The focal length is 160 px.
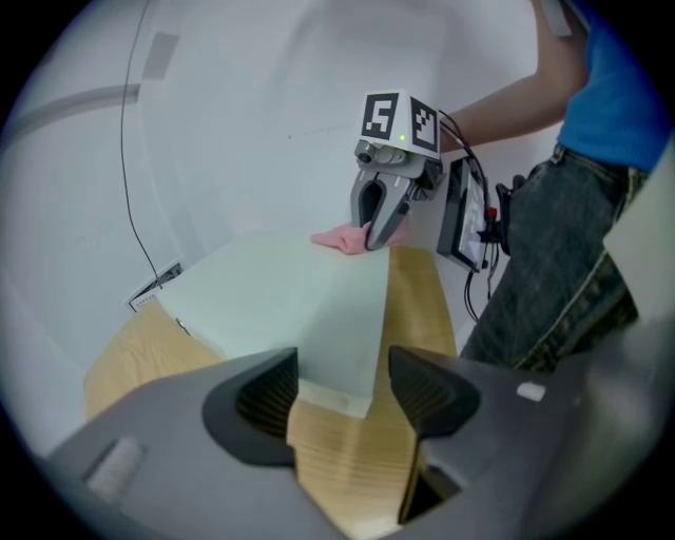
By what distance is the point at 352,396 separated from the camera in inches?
3.37

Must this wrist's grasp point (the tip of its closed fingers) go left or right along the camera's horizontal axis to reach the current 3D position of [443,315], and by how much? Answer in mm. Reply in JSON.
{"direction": "right", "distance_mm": 130}

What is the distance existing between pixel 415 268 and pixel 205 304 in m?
0.308

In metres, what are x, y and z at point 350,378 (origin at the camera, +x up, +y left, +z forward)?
(-0.083, -0.009, 0.107)

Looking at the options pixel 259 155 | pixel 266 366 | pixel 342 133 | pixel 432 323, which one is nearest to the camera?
pixel 266 366

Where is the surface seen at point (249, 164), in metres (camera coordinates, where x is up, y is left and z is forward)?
(0.271, 0.230, 0.332)

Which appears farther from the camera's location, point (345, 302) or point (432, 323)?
point (432, 323)

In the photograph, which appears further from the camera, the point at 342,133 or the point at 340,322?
the point at 342,133

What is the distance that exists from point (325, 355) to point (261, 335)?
5.2 centimetres

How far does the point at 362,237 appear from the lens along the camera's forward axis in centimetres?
20.8

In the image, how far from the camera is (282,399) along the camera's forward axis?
67mm

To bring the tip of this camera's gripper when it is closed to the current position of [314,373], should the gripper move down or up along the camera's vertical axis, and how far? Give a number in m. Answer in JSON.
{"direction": "down", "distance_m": 0.026}

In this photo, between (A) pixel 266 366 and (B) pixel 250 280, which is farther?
(B) pixel 250 280

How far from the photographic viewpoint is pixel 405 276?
0.838 ft

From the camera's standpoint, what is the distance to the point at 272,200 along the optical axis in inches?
14.85

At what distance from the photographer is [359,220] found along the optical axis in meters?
0.218

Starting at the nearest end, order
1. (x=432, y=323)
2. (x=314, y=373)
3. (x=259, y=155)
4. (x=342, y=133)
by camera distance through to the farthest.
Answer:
1. (x=314, y=373)
2. (x=432, y=323)
3. (x=342, y=133)
4. (x=259, y=155)

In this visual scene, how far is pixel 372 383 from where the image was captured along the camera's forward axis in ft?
0.324

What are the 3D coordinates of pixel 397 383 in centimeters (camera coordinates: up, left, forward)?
(-6.4, -3.2, 7.5)

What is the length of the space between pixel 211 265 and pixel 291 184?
261 mm

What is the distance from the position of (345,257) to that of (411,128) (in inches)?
6.66

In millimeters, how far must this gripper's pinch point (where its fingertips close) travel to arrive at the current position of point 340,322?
17

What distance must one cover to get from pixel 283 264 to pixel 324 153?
10.36 inches

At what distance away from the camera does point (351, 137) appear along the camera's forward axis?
25.4 centimetres

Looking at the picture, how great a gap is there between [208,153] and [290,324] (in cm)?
57.8

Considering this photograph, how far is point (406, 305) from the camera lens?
20.6 cm

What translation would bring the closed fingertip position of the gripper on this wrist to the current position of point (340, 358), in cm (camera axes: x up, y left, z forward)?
(-1.2, 0.7, -0.2)
